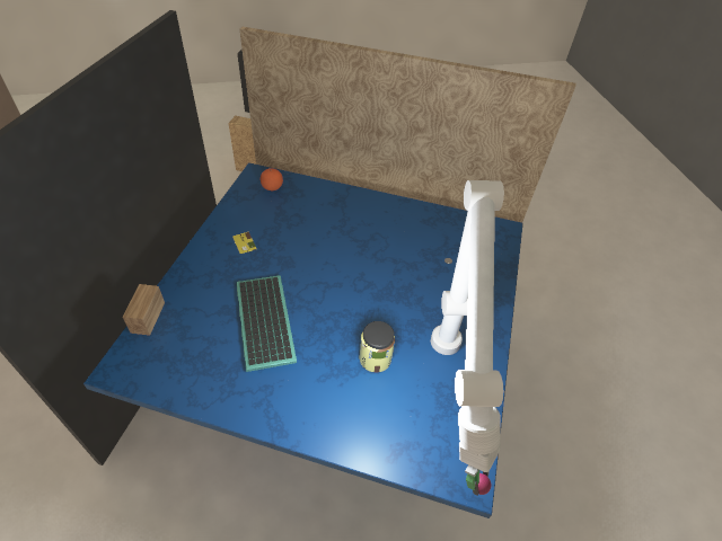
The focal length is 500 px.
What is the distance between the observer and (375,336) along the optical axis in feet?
4.04

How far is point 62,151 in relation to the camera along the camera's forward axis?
1231 mm

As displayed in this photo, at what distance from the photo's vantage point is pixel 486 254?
0.96 meters

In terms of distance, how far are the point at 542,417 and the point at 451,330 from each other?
35.95 inches

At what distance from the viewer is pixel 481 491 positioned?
1.01 meters

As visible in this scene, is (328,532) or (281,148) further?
(281,148)

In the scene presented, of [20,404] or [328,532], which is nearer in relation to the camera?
[328,532]

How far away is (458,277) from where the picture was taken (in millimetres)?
1173

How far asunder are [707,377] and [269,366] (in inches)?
74.09

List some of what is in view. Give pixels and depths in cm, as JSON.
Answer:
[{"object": "card", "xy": [244, 242], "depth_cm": 159.0}, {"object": "jar", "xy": [377, 346], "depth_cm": 121.5}, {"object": "keyboard", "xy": [264, 324], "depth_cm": 136.5}, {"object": "block", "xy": [143, 309], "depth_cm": 130.7}]

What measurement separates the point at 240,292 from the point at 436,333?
0.56m

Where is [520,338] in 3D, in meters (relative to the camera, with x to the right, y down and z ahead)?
(0.693, 0.297, 2.206)

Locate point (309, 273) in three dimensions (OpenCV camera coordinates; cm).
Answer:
(-15.4, 0.9, 151.9)

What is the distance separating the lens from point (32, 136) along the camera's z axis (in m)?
1.13

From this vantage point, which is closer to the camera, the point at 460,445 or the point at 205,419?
the point at 460,445

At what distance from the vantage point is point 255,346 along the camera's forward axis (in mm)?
1315

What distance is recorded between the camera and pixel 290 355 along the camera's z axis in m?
1.30

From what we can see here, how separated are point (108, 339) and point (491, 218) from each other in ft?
4.15
